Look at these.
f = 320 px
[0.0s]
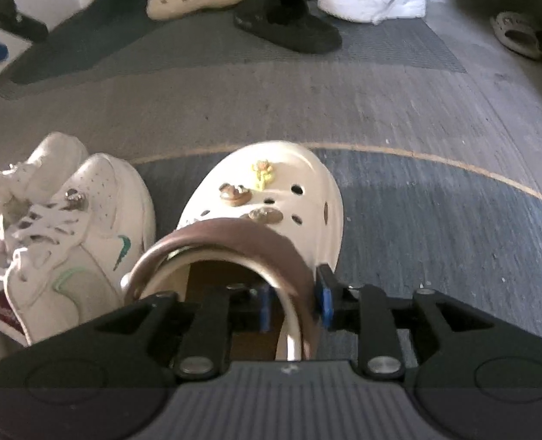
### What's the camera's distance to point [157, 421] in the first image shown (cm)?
The picture puts point [157, 421] in the first image shown at a depth of 4.3 cm.

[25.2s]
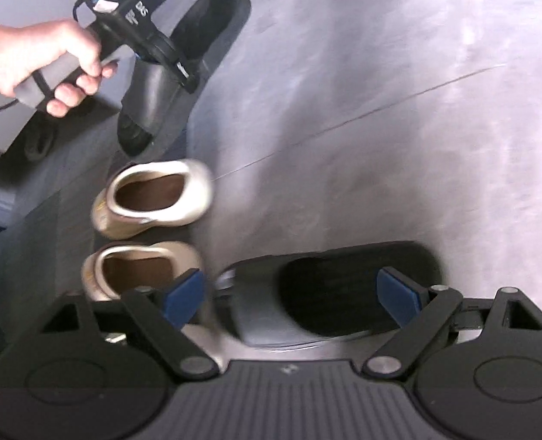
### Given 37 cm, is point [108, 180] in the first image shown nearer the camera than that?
yes

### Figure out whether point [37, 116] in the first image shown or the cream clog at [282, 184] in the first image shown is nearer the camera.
Looking at the cream clog at [282, 184] in the first image shown and point [37, 116] in the first image shown, the camera sits closer to the cream clog at [282, 184] in the first image shown.

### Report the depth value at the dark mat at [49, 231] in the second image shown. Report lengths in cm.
From the look of it, the dark mat at [49, 231] in the second image shown is 72.0 cm from the camera.

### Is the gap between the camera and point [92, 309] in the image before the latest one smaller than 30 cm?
yes

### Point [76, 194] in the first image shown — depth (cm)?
Point [76, 194] in the first image shown has a depth from the camera of 20.5 cm.

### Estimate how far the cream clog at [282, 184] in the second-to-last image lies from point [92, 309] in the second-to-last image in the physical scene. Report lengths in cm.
The 3D distance between point [92, 309] in the second-to-last image and the cream clog at [282, 184] in the second-to-last image comes to 13.2 cm.

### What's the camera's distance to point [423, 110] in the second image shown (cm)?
The camera is separated from point [423, 110] in the second image shown by 37.3 cm.

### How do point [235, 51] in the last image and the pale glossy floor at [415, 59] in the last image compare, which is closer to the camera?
Comparing how far point [235, 51] in the last image and the pale glossy floor at [415, 59] in the last image are from the camera, the nearer is the pale glossy floor at [415, 59] in the last image.

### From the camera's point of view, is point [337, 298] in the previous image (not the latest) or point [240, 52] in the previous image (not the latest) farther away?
Of point [240, 52] in the previous image (not the latest) and point [337, 298] in the previous image (not the latest), the more remote from the camera is point [240, 52] in the previous image (not the latest).

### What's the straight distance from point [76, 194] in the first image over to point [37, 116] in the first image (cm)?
The direct distance between point [76, 194] in the first image and point [37, 116] in the first image works out to 40.7 cm.

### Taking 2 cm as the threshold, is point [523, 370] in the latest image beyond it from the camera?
yes

